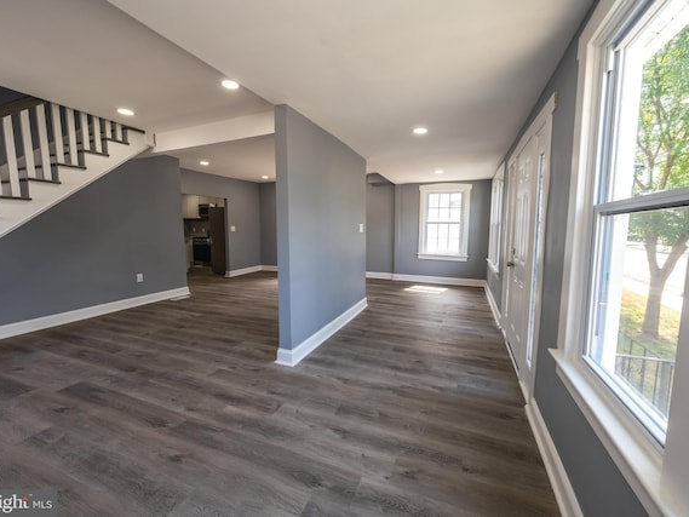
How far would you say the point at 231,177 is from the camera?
280 inches

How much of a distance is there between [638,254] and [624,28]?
891mm

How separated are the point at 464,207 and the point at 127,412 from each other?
612 cm

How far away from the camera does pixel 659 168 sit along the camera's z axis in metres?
0.91

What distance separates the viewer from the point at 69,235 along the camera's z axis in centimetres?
388

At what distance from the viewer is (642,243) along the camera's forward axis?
3.24ft

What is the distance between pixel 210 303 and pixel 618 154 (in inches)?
204

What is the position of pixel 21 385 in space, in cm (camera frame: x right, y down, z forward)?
(-252, 100, 243)

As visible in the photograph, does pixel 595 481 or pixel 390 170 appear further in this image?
pixel 390 170

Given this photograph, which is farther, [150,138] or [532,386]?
[150,138]

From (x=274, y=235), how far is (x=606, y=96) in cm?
734

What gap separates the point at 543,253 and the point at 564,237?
1.41ft

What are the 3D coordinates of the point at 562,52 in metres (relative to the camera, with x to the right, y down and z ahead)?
(1.28, -1.20, 1.62)

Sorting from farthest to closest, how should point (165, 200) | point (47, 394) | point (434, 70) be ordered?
point (165, 200), point (47, 394), point (434, 70)

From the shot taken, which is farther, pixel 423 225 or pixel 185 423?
pixel 423 225

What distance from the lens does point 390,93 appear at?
7.41 feet

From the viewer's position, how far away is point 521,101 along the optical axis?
227 cm

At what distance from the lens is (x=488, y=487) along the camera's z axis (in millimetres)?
1411

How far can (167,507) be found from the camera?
1385mm

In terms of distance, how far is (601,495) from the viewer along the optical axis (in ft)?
3.26

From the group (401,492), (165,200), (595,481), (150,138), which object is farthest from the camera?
(165,200)

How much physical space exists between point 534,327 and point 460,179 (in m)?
4.75

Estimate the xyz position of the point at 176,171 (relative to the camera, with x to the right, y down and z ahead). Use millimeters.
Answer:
(-2830, -1477, 5107)
